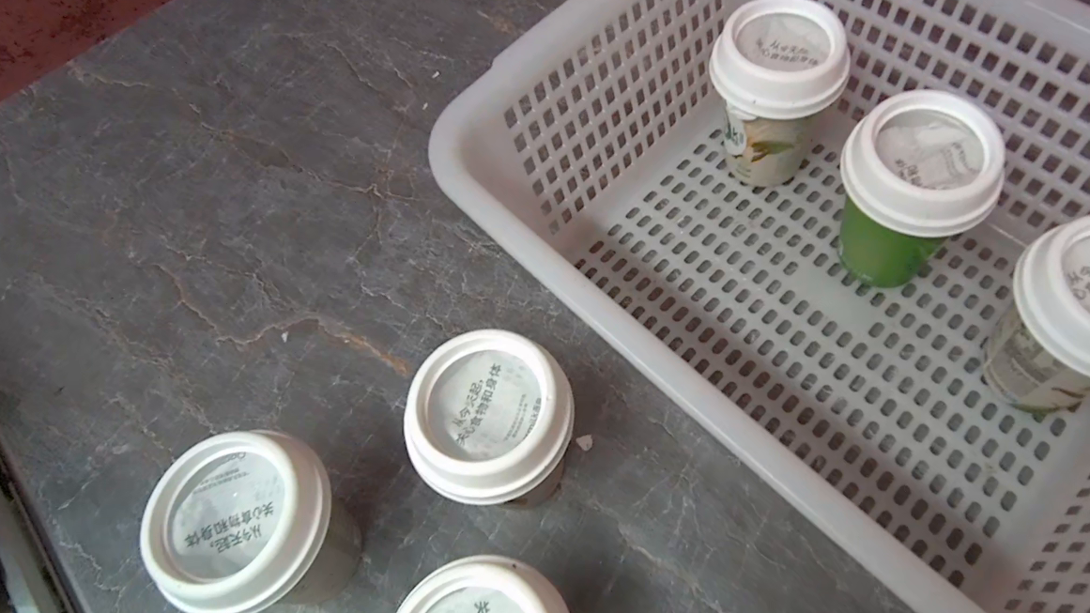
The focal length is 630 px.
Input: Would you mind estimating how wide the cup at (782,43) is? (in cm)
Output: roughly 6.4 centimetres
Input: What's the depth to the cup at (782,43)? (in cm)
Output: roughly 33.9 centimetres
